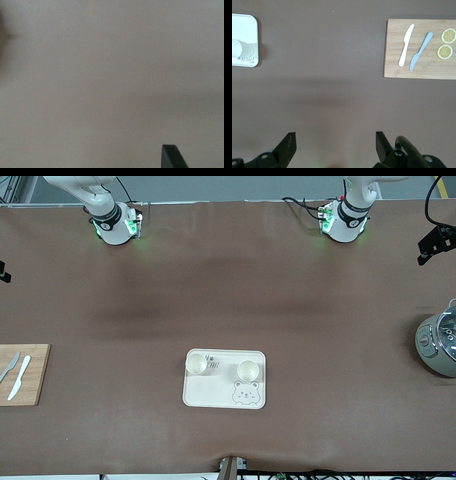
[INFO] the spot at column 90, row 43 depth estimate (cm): 63.9
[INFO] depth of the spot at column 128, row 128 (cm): 68.2
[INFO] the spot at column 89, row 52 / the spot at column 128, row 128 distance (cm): 20.2
